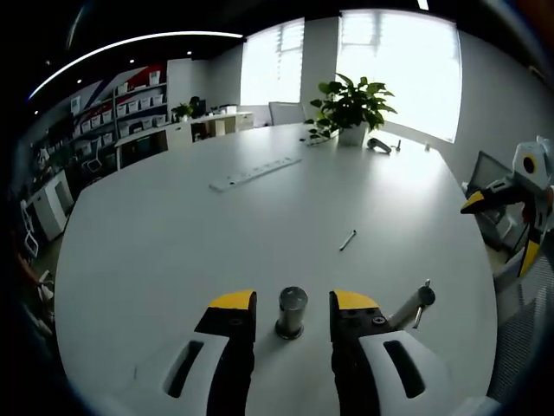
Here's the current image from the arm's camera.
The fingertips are 6.2 cm off the tabletop.
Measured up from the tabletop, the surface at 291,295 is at 6.5 cm.
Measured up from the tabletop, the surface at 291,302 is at 6.4 cm.
